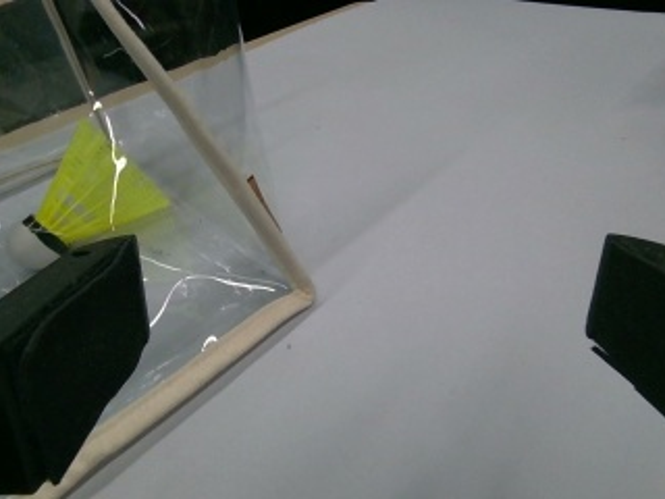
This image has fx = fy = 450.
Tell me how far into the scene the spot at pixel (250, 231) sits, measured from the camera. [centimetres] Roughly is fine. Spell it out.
twenty-five centimetres
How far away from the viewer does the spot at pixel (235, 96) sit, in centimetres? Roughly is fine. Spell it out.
forty centimetres
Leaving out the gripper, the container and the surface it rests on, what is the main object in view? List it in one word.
Shuttlecock
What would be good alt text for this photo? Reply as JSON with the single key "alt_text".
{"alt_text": "A gripper's view of a clear, beige-trimmed plastic container holding a yellow shuttlecock on a pale tabletop"}
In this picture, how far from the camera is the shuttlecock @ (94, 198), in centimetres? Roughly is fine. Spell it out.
twenty-seven centimetres
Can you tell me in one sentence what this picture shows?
A yellow shuttlecock sits in a clear plastic container with beige edging on a pale surface, with dark gripper fingers at both sides of the view.
